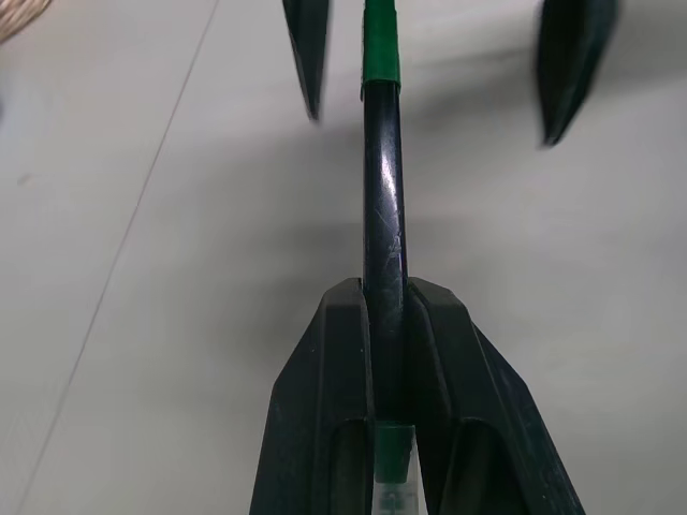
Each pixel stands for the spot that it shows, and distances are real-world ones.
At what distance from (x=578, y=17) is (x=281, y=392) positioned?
11.5 cm

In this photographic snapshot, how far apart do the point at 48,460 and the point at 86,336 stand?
6.6 centimetres

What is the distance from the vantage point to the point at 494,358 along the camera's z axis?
0.221 ft

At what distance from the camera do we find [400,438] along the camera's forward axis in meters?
0.078

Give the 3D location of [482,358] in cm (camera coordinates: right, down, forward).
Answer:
(2.2, 1.6, 6.6)

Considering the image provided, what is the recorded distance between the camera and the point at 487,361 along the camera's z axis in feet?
0.219

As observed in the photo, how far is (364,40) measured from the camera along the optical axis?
11.5 cm

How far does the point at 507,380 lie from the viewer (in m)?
0.064

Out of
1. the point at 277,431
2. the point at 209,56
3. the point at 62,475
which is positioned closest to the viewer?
the point at 277,431

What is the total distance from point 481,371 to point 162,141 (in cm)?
31.3

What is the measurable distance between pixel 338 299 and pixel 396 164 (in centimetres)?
3.9

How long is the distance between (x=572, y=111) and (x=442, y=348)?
85mm

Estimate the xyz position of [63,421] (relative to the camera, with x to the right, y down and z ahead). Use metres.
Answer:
(-0.147, 0.086, 0.220)

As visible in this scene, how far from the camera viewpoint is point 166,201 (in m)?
0.281

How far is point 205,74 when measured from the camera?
34.2cm

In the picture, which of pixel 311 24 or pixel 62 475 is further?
pixel 62 475

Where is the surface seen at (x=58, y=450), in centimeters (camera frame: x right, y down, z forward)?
(-14.5, 9.7, 21.2)

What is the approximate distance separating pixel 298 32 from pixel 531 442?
114 millimetres

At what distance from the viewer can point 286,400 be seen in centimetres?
6.2

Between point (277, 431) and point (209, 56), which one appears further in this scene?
point (209, 56)

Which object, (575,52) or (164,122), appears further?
(164,122)

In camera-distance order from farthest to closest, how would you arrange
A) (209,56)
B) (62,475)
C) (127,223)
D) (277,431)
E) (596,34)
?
(209,56)
(127,223)
(62,475)
(596,34)
(277,431)

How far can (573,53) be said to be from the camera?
10.8cm
